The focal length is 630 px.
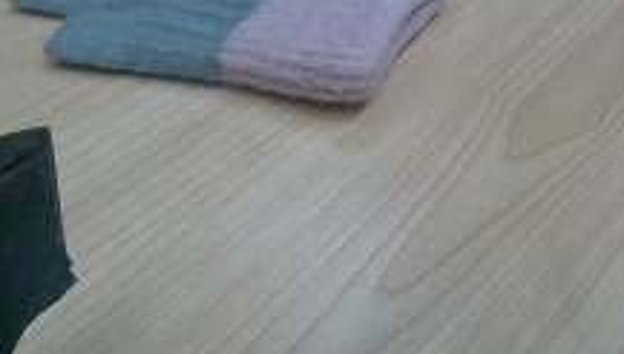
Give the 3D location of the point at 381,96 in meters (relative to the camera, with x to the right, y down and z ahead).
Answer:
(0.022, -0.026, 0.200)

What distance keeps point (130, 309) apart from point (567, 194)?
0.117m

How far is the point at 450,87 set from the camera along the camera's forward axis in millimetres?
202

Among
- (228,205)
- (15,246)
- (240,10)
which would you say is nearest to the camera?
(15,246)

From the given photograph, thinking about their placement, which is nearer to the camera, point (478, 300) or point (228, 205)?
point (478, 300)

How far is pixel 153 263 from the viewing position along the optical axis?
6.16 inches

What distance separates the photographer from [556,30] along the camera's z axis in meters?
0.225

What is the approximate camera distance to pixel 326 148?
0.184 meters

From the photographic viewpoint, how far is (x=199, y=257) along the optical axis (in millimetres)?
158

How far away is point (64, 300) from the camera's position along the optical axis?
0.490 ft

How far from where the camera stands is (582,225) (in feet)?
0.531

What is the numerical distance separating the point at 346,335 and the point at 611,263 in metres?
0.068

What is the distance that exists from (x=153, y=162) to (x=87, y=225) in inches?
1.06

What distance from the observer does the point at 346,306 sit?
0.147m

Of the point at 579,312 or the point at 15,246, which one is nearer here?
the point at 15,246

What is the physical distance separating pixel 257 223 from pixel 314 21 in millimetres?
76

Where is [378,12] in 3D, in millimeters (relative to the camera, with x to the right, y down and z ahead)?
(22, -54, 204)

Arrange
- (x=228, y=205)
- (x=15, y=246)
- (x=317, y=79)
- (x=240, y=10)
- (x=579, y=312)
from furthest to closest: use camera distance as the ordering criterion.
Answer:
(x=240, y=10) > (x=317, y=79) > (x=228, y=205) > (x=579, y=312) > (x=15, y=246)

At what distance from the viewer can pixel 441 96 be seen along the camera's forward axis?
19.9 centimetres

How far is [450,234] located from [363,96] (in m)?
0.055

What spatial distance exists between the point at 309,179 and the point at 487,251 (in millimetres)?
51

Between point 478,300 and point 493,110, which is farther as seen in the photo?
point 493,110

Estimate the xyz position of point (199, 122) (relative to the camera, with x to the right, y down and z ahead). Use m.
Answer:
(-0.035, -0.017, 0.193)
